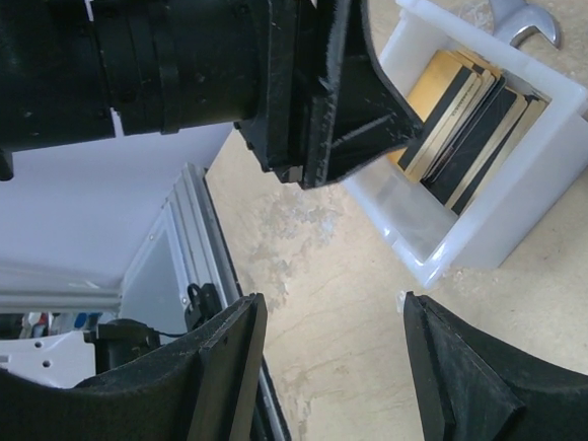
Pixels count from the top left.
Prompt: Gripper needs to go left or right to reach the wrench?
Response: Right.

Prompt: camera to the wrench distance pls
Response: Approximately 0.291 m.

